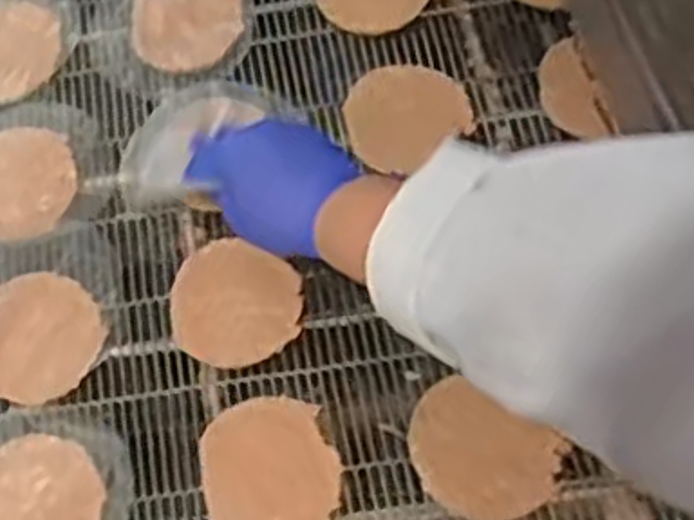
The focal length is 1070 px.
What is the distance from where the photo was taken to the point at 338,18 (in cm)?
79.3

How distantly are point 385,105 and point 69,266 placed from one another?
24.8 centimetres

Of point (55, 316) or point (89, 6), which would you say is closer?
point (55, 316)

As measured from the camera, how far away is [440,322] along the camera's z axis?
0.531 metres

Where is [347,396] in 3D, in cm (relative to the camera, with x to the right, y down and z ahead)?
(-0.1, 8.3, 66.5)

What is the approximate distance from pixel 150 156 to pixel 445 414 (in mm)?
268

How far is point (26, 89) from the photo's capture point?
77.3cm

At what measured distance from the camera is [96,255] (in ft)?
2.289

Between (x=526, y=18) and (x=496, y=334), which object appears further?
(x=526, y=18)

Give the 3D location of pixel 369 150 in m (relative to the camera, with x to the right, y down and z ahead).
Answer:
(0.014, -0.076, 0.764)

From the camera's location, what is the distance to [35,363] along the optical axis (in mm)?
663

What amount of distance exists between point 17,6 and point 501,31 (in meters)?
0.360

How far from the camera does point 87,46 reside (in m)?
0.789

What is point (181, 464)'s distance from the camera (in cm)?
64.6

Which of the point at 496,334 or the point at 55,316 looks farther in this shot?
the point at 55,316

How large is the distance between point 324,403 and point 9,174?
0.274 metres

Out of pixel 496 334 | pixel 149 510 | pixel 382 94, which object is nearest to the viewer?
pixel 496 334

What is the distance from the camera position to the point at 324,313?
2.279 feet

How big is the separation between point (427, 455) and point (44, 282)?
0.870ft

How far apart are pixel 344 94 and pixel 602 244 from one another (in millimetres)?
351

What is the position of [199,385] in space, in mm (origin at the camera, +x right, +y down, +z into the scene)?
(-93, 79, 671)

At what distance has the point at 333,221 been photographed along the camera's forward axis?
0.597 metres

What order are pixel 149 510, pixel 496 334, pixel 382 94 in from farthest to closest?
pixel 382 94, pixel 149 510, pixel 496 334
